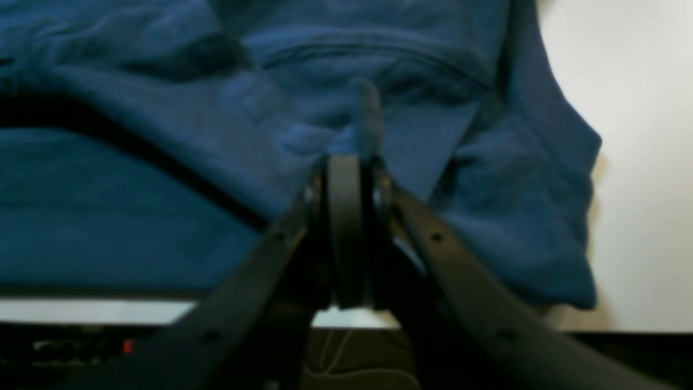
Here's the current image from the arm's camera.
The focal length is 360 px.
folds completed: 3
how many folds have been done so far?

3 folds

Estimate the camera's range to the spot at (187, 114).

157 millimeters.

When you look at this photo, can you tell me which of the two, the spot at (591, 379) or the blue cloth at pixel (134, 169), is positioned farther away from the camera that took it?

The blue cloth at pixel (134, 169).

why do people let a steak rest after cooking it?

resting helps the meat hold on to its juices when you cut it.

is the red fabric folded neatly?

the fabric is blue, and it's rumpled

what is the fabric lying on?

a white surface

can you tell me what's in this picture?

a dark gripper reaches toward a rumpled piece of blue fabric lying on a white surface, with a dark area and a thin pale cord below the edge.

